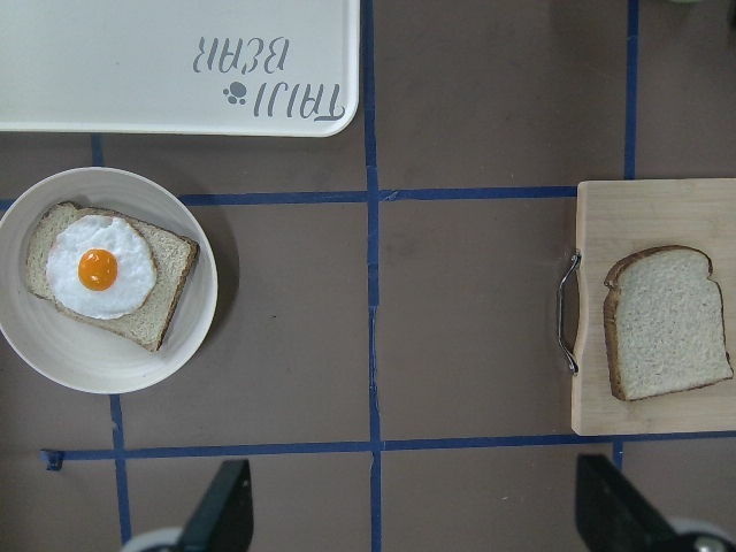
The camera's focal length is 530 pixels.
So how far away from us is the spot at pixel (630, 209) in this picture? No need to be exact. roughly 48cm
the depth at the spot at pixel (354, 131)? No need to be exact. roughly 48cm
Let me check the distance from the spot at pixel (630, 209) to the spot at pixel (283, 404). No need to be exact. roughly 37cm
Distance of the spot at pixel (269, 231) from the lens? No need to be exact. roughly 49cm
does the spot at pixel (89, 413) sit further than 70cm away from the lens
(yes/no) no
